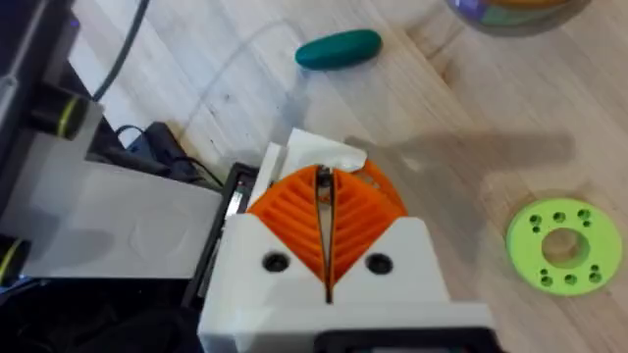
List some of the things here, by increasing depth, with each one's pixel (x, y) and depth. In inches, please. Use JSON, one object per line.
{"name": "lime green ring", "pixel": [600, 260], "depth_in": 12.2}
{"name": "dark green oval object", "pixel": [336, 51], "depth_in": 14.1}

